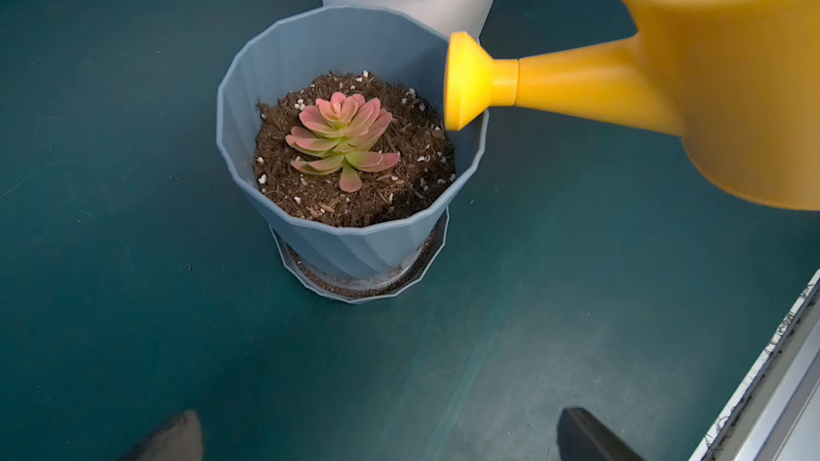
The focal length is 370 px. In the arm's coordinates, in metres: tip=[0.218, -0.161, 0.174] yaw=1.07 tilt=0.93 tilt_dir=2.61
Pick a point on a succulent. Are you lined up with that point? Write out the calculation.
Succulent: at (342, 137)
Where the gripper would land if it went straight down: (369, 404)
Offset right in the picture ≈ -0.019 m
Offset up in the picture ≈ 0.126 m
Picture right, in the arm's axes = (cos(yaw), sin(yaw)) = (cos(1.07), sin(1.07)) = (0.480, 0.877)
Picture up, in the arm's axes = (-sin(yaw), cos(yaw)) = (-0.877, 0.480)
Move = offset right × picture right + offset up × picture up = -0.019 × (0.480, 0.877) + 0.126 × (-0.877, 0.480) = (-0.120, 0.044) m
Goal = tip + move = (0.218, -0.161) + (-0.120, 0.044) = (0.098, -0.117) m
Distance to move = √((-0.120)² + 0.044²) = 0.128 m
Lined up (within 0.02 m)? 0.128 ≥ 0.02, so no
